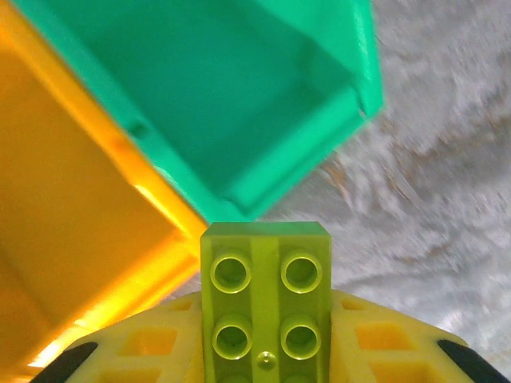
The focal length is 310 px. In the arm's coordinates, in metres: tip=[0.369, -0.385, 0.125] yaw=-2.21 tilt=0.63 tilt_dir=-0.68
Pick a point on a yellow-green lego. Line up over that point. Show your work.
Yellow-green lego: pixel (265, 278)
Going straight down, the gripper lands at: (263, 309)
Error right in the picture ≈ 0.000 m
Error up in the picture ≈ 0.011 m
Picture right, in the arm's axes = (cos(yaw), sin(yaw)) = (cos(-2.21), sin(-2.21)) = (-0.597, -0.803)
Picture up, in the arm's axes = (-sin(yaw), cos(yaw)) = (0.803, -0.597)
Move = error right · picture right + error up · picture up = 0.000 · (-0.597, -0.803) + 0.011 · (0.803, -0.597) = (0.009, -0.007) m
Target = tip + move = (0.369, -0.385) + (0.009, -0.007) = (0.378, -0.392) m
Distance to move = √(0.009² + (-0.007)²) = 0.011 m
Lined up before the move (within 0.02 m)? 0.011 < 0.02, so yes
